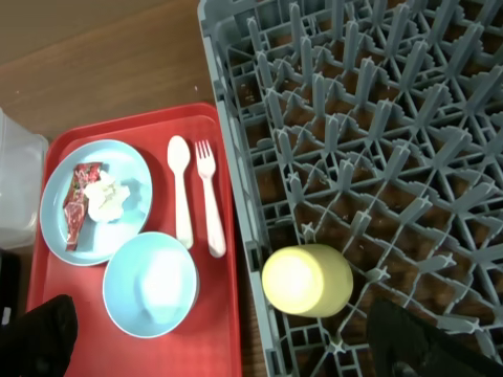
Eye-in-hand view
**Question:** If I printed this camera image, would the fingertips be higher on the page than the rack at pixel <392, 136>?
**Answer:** no

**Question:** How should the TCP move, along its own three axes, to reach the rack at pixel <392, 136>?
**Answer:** right: 200 millimetres / down: 40 millimetres / forward: 319 millimetres

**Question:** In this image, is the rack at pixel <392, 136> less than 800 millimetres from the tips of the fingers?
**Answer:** yes

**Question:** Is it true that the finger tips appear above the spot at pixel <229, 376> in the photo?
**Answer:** yes

